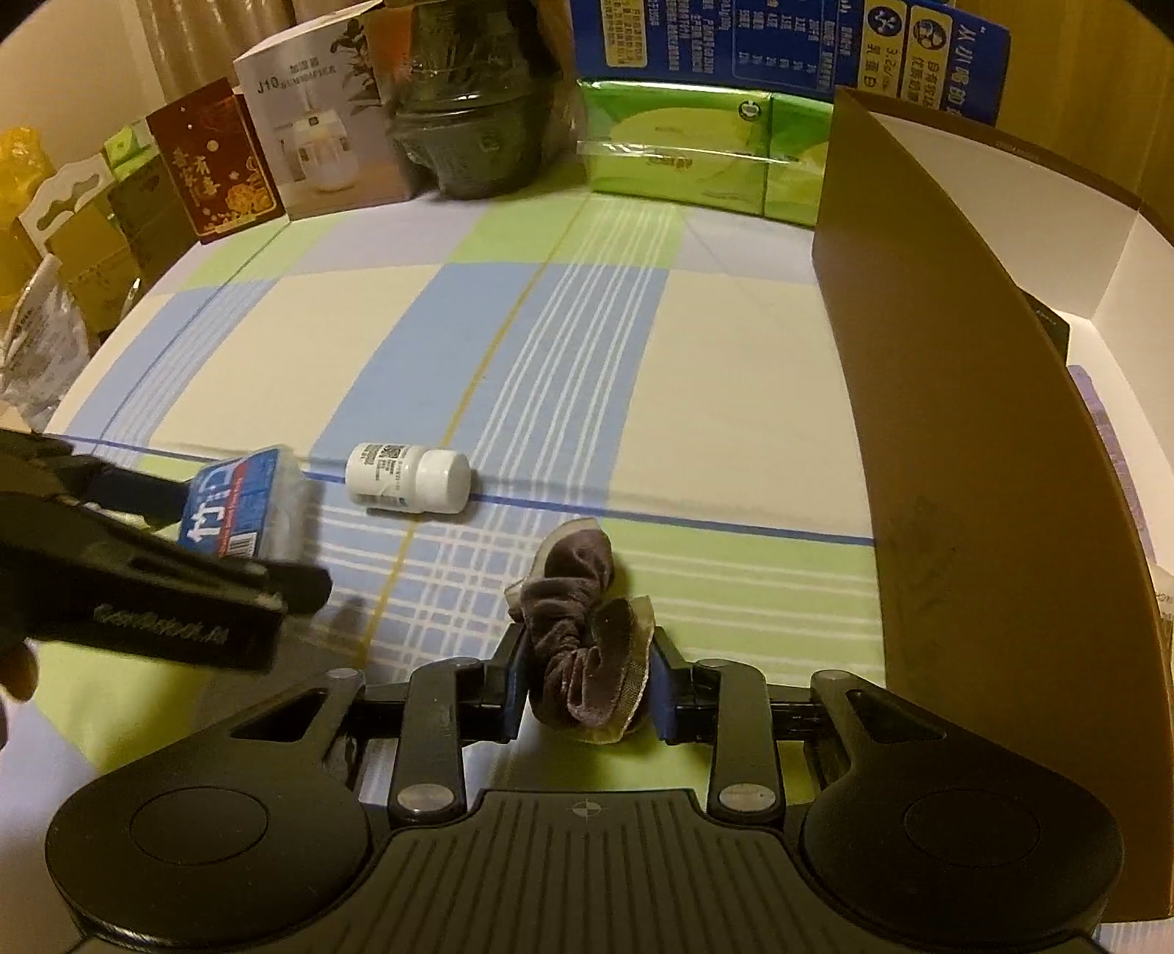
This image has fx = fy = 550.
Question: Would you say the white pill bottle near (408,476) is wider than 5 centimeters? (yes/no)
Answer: no

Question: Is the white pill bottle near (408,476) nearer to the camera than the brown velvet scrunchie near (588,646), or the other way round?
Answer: I'd say the brown velvet scrunchie.

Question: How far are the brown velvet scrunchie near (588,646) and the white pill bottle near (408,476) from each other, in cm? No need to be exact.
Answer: About 11 centimeters.

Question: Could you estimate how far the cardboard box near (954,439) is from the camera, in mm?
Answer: I'd estimate 129 millimeters.

